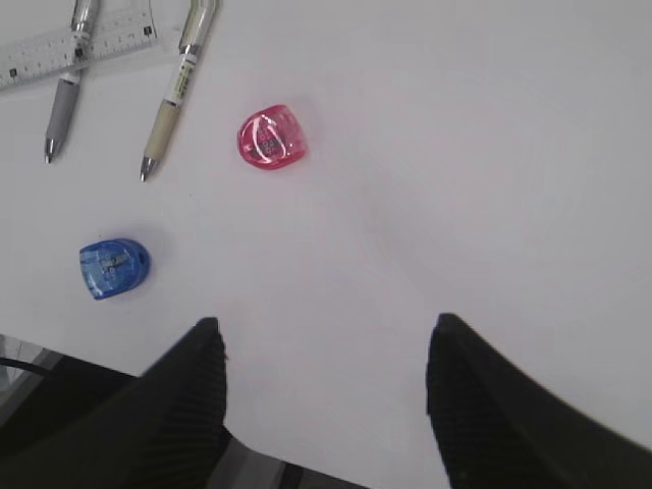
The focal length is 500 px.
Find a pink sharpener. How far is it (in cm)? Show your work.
Pixel: (272, 138)
Opposite edges: (240, 153), (300, 126)
Span in pixels = √((300 - 240)² + (153 - 126)²) = 66 px
Real span ≈ 4.3 cm
Depth = focal length × real span / span in pixels = 500 × 4.3 / 66 = 32.6 cm
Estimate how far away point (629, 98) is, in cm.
31.9
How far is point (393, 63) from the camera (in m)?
0.33
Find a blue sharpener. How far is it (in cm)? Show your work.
Pixel: (115, 267)
Opposite edges: (107, 241), (124, 291)
Span in pixels = √((124 - 107)² + (291 - 241)²) = 53 px
Real span ≈ 3.4 cm
Depth = focal length × real span / span in pixels = 500 × 3.4 / 53 = 32.1 cm
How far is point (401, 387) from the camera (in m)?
0.33
